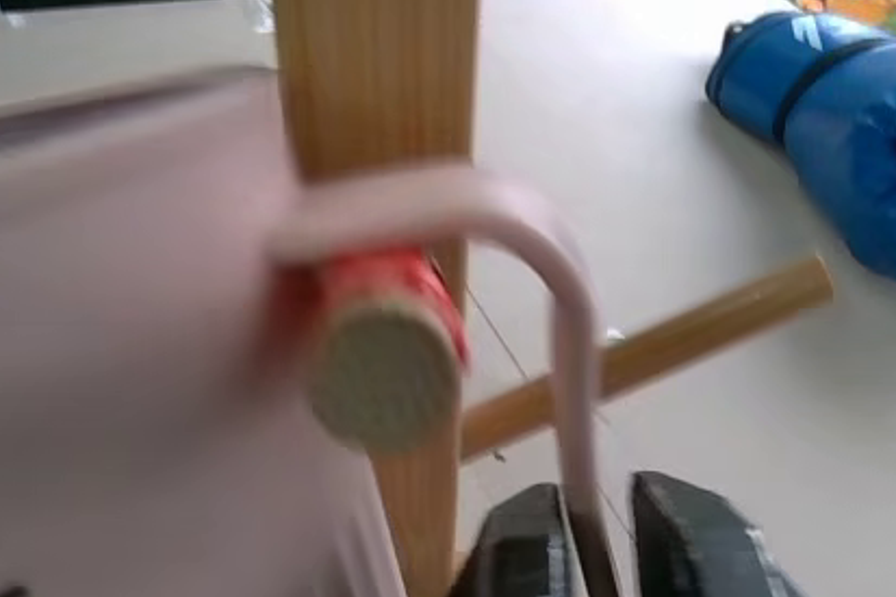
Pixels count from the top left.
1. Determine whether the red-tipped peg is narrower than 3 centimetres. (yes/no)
yes
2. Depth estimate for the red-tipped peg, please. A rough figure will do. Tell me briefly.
I'd estimate 7 centimetres.
